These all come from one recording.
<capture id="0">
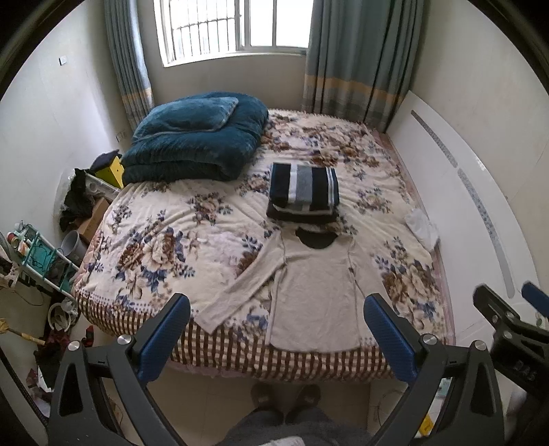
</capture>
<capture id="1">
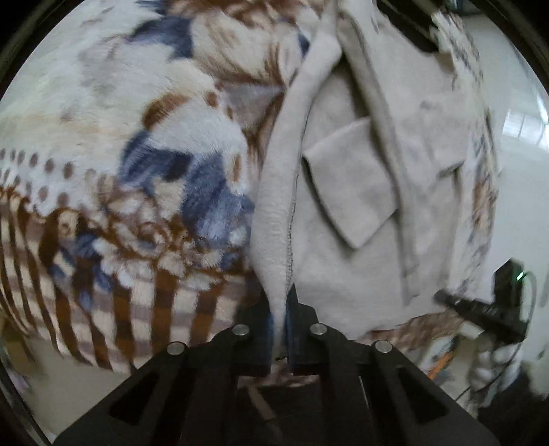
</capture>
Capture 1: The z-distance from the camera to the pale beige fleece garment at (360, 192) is 5.8 in.
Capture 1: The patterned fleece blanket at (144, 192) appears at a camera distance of 4.2 in.
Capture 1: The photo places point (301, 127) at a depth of 4.6 in.
